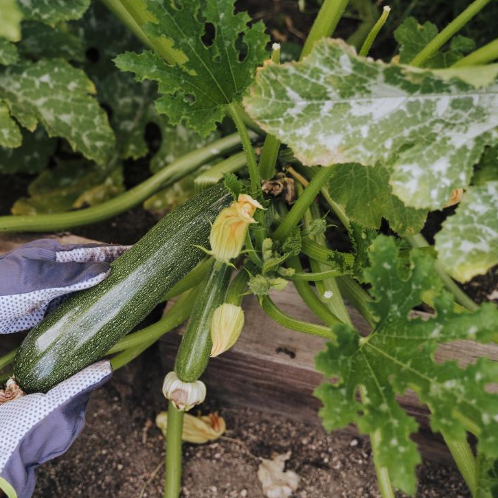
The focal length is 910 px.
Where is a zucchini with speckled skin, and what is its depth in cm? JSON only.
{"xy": [117, 296], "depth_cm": 95.5}
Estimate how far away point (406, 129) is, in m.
0.805
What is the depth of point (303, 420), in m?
1.185
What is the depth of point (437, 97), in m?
0.801
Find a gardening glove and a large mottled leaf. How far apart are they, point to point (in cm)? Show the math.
Gardening glove: pixel (14, 284), depth ≈ 95.2 cm
Large mottled leaf: pixel (55, 104), depth ≈ 112.3 cm
Difference in the image plane ≈ 21.3 cm
Depth difference = 112.3 − 95.2 = 17.1 cm
Distance = √(difference in the image plane² + depth difference²) = √(21.3² + 17.1²) = 27.3 cm
